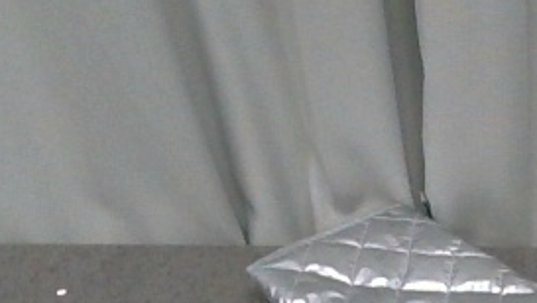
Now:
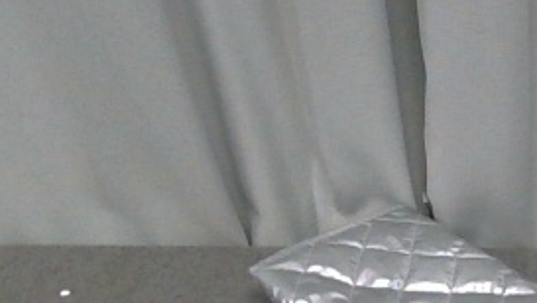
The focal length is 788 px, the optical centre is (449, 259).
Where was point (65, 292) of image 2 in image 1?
[62, 291]
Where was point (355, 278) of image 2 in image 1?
[352, 277]
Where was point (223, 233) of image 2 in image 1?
[220, 232]
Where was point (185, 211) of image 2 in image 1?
[182, 210]
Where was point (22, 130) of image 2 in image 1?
[18, 129]
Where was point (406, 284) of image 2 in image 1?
[404, 283]
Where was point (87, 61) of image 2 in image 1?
[83, 60]
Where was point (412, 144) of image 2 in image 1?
[409, 143]
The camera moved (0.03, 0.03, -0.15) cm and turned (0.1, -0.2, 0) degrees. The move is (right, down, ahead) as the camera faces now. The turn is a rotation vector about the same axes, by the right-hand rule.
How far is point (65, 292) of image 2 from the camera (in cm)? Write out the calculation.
In image 1: (62, 291)
Lens distortion: small
With the camera's turn undone = (62, 291) rotated by (-0.1, 0.2, 0) degrees = (65, 292)
Shift in x = 65 − 65 = 0 px, too small to triangulate
Depth by eye ≈ 60.8 cm
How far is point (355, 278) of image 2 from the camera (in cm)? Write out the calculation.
In image 1: (352, 277)
Lens distortion: small
With the camera's turn undone = (352, 277) rotated by (-0.1, 0.2, 0) degrees = (355, 278)
Shift in x = 355 − 355 = 0 px, too small to triangulate
Depth by eye ≈ 57.1 cm
